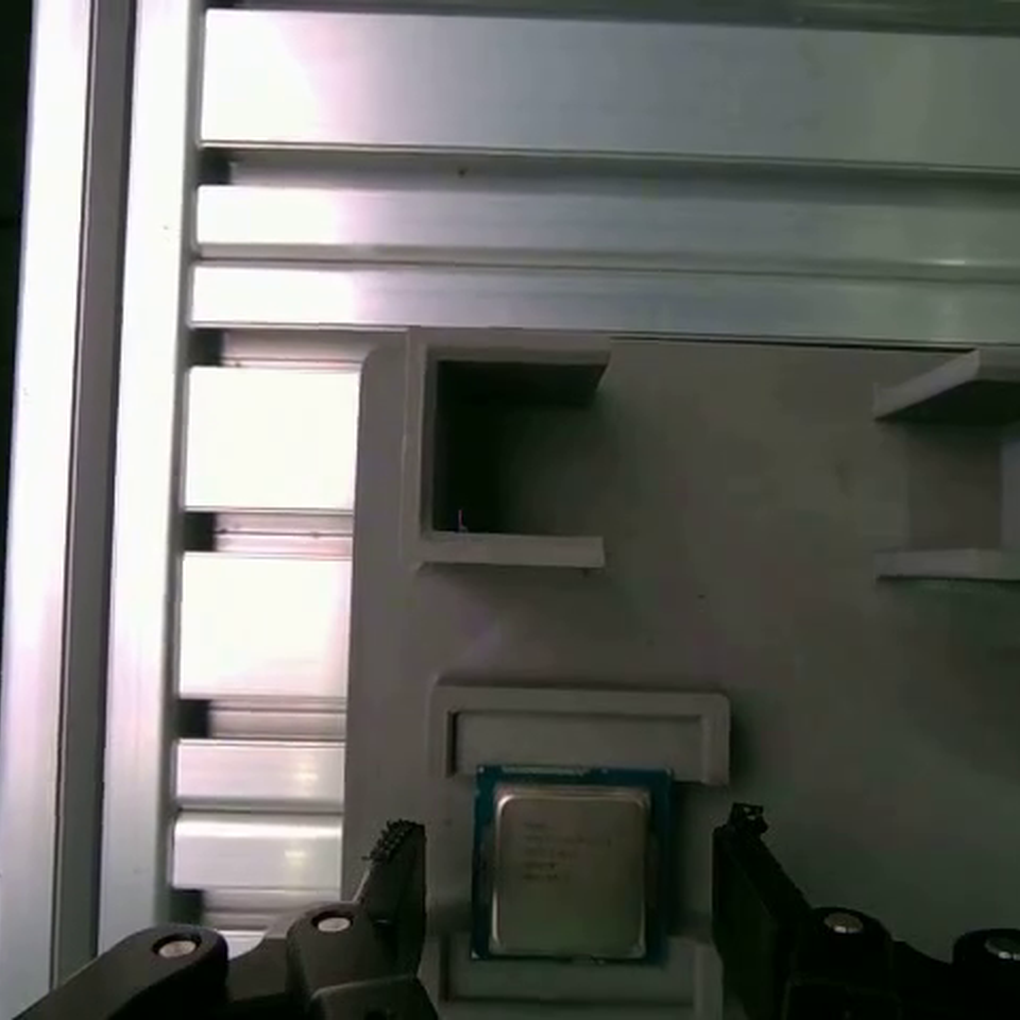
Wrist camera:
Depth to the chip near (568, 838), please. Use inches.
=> 6.2
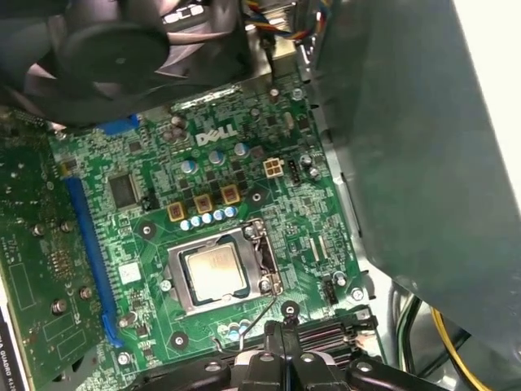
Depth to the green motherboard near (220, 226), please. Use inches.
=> 8.2
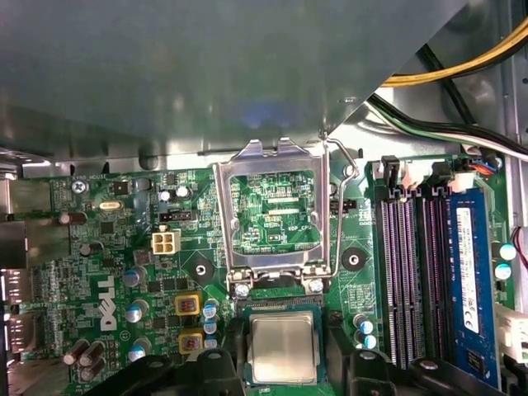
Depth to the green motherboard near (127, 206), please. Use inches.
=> 6.2
